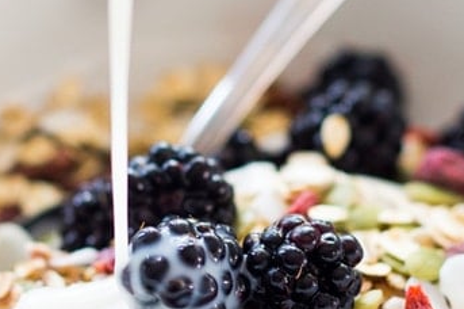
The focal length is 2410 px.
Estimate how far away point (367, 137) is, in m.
0.394
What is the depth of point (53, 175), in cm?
39.6
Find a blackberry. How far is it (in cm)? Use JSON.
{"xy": [150, 195], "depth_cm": 35.7}
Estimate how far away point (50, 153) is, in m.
0.396
